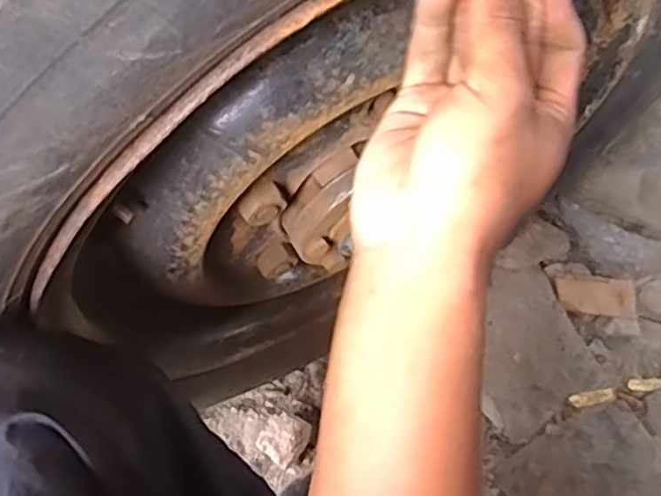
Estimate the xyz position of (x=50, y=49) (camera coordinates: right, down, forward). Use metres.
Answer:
(-0.079, -0.056, 0.193)

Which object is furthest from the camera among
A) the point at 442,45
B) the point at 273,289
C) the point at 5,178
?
the point at 273,289

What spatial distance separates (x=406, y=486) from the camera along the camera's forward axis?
0.272m

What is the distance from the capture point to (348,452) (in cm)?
28.4

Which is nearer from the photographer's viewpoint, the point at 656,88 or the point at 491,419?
the point at 656,88

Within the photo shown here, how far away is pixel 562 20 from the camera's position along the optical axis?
0.289m

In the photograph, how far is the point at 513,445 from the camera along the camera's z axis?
75.4 centimetres

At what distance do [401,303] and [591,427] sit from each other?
58.9 centimetres

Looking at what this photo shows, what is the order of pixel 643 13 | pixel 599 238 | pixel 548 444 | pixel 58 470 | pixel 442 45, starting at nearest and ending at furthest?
pixel 58 470, pixel 442 45, pixel 643 13, pixel 548 444, pixel 599 238

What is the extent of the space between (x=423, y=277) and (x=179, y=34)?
0.411 feet

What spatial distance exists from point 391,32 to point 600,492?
591mm

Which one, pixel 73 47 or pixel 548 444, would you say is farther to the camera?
pixel 548 444

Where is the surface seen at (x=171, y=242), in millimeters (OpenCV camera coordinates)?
(-92, -3, 395)

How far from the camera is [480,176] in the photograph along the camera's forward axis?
258 millimetres

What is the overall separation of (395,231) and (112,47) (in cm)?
12.6

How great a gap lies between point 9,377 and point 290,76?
7.32 inches

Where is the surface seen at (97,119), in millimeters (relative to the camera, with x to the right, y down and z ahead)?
(-78, -43, 228)

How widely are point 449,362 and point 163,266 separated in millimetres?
216

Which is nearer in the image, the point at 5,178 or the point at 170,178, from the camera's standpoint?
the point at 5,178

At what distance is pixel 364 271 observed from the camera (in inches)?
11.07

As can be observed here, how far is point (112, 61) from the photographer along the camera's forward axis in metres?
0.207

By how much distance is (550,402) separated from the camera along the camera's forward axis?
77.2cm

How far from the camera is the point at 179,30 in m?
0.212
